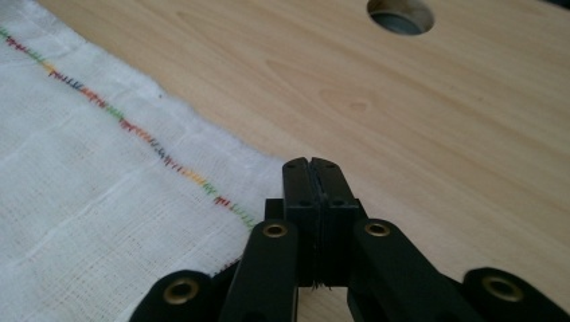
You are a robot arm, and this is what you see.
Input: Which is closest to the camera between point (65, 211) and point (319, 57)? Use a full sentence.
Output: Of the two, point (65, 211) and point (319, 57), the one nearest the camera is point (65, 211).
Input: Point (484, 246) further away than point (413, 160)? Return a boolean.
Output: false
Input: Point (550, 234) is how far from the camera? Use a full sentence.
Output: The range from the camera to point (550, 234) is 13.7 cm.
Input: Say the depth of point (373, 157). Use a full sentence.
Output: The scene depth at point (373, 157) is 15.2 cm.
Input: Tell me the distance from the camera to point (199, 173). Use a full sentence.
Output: The distance from the camera to point (199, 173) is 14.3 cm.
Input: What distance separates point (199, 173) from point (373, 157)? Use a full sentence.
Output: As the crow flies, point (199, 173) to point (373, 157) is 8.8 cm.
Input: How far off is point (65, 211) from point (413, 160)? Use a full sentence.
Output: Point (413, 160) and point (65, 211) are 16.9 cm apart.
